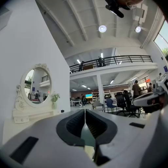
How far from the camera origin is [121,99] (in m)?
2.100

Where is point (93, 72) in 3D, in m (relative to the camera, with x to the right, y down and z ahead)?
(0.686, -0.779, 3.297)

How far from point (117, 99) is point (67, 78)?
2617mm

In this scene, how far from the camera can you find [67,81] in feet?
4.660

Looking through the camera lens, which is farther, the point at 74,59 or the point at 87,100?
the point at 87,100

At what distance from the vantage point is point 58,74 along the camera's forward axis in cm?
106.9

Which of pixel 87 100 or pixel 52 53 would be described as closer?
pixel 52 53

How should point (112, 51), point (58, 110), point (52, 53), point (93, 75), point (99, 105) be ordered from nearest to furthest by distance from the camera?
point (58, 110), point (52, 53), point (99, 105), point (93, 75), point (112, 51)

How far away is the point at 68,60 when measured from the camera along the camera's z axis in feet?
16.771

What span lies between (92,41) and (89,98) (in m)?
7.006

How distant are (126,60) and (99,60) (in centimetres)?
216.3

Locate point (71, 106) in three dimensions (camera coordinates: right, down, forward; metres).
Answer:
(-1.726, 3.031, 6.293)

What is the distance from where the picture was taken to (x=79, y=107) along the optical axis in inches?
239.64

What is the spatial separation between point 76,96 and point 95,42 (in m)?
7.035

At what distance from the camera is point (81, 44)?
420.8 cm

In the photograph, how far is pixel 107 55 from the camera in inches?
180.67

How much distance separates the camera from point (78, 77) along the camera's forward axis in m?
3.674
